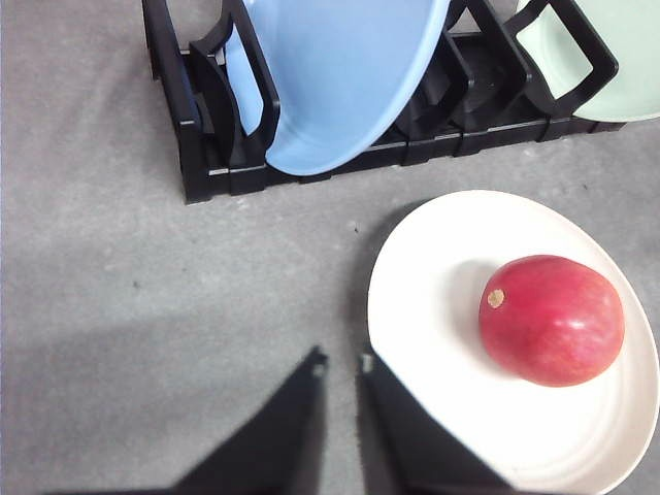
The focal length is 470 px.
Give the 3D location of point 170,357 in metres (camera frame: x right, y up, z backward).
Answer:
(-0.098, -0.063, -0.267)

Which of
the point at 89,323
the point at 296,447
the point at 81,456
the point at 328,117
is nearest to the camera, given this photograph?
the point at 296,447

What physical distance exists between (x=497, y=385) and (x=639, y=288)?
0.534ft

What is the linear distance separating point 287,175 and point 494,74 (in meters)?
0.226

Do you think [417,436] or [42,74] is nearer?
[417,436]

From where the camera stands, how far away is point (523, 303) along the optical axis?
26.3cm

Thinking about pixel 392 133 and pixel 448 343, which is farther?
pixel 392 133

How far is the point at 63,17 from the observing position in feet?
1.162

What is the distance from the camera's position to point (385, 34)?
0.801ft

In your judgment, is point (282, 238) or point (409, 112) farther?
point (409, 112)

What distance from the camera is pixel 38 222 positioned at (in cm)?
28.2

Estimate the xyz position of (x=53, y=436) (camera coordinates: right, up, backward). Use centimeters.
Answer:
(-14.6, -9.6, -23.7)

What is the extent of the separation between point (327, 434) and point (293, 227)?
0.135 metres

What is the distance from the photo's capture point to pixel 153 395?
25.6cm

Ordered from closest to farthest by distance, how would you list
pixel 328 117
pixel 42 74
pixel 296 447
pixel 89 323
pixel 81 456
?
pixel 296 447
pixel 81 456
pixel 89 323
pixel 328 117
pixel 42 74

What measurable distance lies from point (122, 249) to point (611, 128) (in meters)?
0.434

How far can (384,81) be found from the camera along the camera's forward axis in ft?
0.793

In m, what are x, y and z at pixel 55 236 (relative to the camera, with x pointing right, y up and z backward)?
(-0.172, 0.006, -0.281)

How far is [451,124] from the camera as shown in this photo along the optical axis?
37.2 cm

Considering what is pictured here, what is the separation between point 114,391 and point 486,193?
0.892 ft

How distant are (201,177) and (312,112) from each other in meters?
0.085

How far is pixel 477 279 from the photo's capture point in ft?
1.104

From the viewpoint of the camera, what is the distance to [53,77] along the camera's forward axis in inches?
12.94
